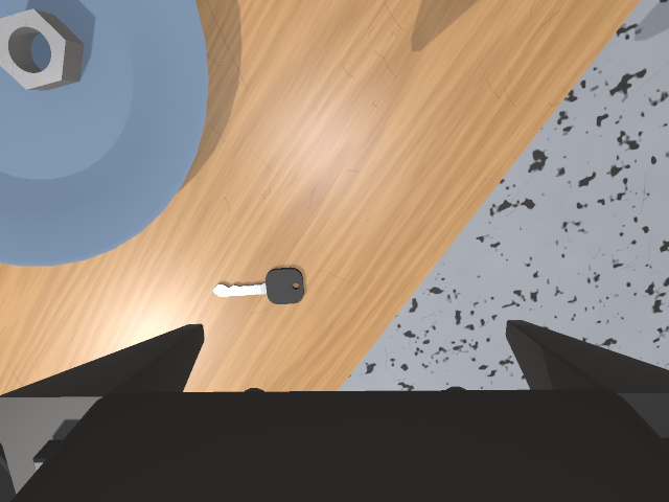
Is the key found on the right side of the jaws from the camera's view?
A) No B) Yes
Answer:
A) No
If the hand keeps moving straight where it points, how far until the fingertips are level with the nut?
A) 11.7 cm B) 47.6 cm C) 29.8 cm D) 18.7 cm
Answer:
A) 11.7 cm
To center the nut on the gripper's axis, what sideways and vertical motion is required?
A) right 16.4 cm and up 9.0 cm B) left 16.4 cm and up 9.0 cm C) left 16.4 cm and down 9.0 cm D) right 16.4 cm and down 9.0 cm
Answer:
B) left 16.4 cm and up 9.0 cm
how far ahead of the gripper tips is pixel [66, 320] along its axis
A) 6.0 cm B) 1.3 cm C) 13.1 cm D) 2.7 cm
Answer:
C) 13.1 cm
What planar nudge makes the fingers point straight at the plate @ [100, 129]?
A) left 13.4 cm and down 5.3 cm B) left 13.4 cm and up 5.3 cm C) right 13.4 cm and down 5.3 cm D) right 13.4 cm and up 5.3 cm
Answer:
B) left 13.4 cm and up 5.3 cm
From the gripper's perspective, how far above or below its aim is pixel [391, 333]?
A) up 6.9 cm B) down 6.9 cm
Answer:
B) down 6.9 cm
Q: lateral offset of pixel [66, 320] from the end effector's fingertips.
A) right 17.4 cm B) left 17.4 cm
Answer:
B) left 17.4 cm
